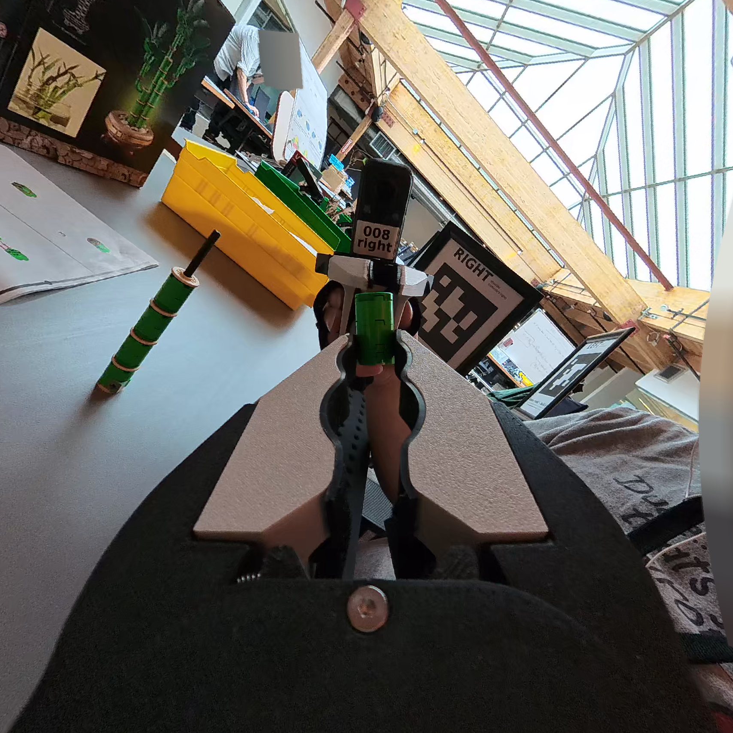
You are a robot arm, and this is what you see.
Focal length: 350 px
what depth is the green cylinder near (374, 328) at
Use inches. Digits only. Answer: 5.4
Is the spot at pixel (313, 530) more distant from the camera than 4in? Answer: No
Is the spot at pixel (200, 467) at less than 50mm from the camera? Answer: No
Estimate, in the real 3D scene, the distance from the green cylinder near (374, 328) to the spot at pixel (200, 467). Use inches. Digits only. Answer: 3.1
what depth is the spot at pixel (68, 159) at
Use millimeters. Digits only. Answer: 428
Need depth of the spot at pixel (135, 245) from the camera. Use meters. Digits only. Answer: 0.415
